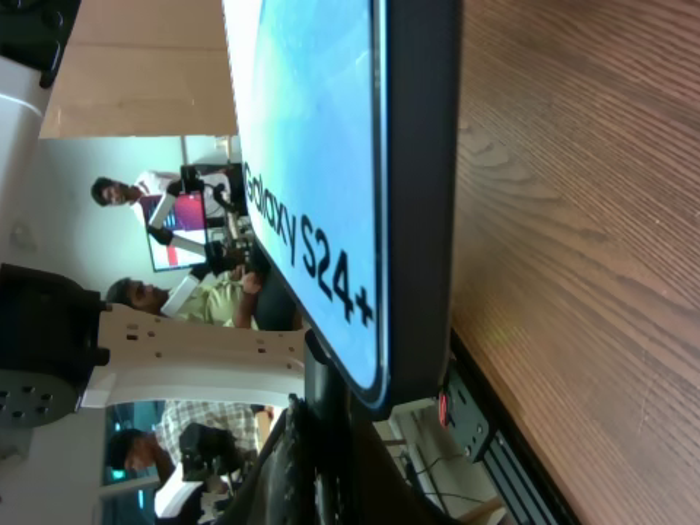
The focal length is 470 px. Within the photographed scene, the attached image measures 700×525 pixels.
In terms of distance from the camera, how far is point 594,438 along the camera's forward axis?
13.63 inches

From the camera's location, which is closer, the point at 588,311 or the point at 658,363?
the point at 658,363

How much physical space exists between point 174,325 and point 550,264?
0.981 ft

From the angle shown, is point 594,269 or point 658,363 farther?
point 594,269

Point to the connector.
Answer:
(323, 397)

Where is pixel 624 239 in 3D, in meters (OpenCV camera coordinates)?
(0.176, -0.014, 0.305)

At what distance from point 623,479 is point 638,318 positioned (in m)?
0.115

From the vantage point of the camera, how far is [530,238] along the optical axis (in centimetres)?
39.0

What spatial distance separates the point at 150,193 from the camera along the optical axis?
7.987ft

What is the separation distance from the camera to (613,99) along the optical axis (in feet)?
0.990

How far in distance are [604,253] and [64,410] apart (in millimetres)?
381

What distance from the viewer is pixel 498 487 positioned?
17.39 inches

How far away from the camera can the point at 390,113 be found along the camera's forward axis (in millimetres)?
42

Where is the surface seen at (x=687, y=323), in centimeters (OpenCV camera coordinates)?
(19.2, 3.4, 27.1)

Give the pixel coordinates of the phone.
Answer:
[317,146]

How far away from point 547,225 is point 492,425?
0.632ft

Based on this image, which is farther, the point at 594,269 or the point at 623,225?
the point at 594,269

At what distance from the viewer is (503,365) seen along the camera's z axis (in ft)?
1.445

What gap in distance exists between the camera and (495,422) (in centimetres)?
43.9
